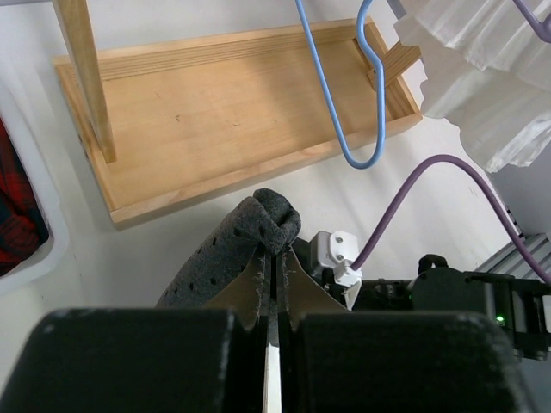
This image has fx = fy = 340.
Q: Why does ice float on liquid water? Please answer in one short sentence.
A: Ice floats because it is less dense than liquid water.
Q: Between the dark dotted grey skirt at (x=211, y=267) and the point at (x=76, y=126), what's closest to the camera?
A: dark dotted grey skirt at (x=211, y=267)
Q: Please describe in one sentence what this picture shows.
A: A black gripper is positioned by a piece of dark speckled fabric above a pale surface, with a shallow rectangular tray, curved rods, other fabrics and robotic equipment nearby.
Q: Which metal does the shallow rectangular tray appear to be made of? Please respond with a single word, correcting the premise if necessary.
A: Wood
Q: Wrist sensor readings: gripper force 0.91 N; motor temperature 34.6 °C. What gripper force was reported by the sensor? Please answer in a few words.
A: It was 0.91 N.
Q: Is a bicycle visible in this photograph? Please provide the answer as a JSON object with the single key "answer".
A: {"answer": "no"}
